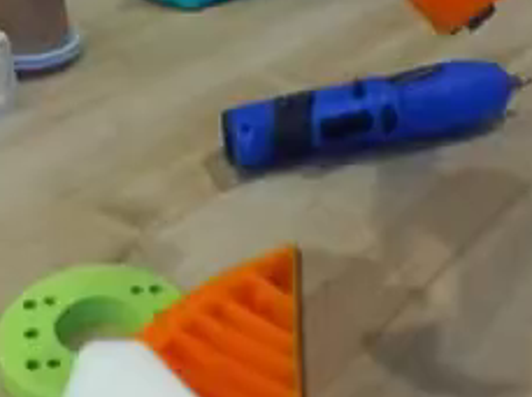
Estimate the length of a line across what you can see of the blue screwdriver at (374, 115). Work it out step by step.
True size ≈ 4.2 cm
Opposite edges: (368, 80), (381, 146)
Apparent size = √((381 - 368)² + (146 - 80)²) = 67 px
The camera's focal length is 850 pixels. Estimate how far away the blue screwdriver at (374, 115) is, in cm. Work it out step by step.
Distance from the camera = focal length × true size / apparent size = 850 × 4.2 / 67 = 53.3 cm
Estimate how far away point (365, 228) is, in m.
0.482
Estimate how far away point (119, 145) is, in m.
0.534
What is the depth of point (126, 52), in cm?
63.8
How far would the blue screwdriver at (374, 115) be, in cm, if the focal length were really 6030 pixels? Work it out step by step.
Distance from the camera = focal length × true size / apparent size = 6030 × 4.2 / 67 = 378.0 cm
